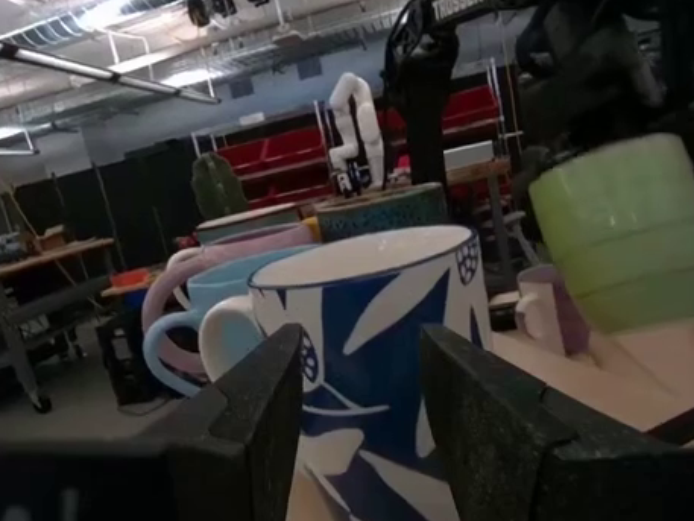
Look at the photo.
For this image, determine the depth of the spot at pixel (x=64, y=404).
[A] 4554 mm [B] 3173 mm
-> B
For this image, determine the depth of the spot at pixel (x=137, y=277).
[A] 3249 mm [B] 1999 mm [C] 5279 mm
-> A
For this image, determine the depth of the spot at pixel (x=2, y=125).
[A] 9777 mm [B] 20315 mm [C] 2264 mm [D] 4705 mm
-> D
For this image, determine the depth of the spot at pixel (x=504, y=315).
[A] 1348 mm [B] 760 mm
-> B
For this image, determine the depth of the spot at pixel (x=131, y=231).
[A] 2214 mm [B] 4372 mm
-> B
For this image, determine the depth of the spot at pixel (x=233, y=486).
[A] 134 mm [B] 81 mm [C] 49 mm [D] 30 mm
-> C
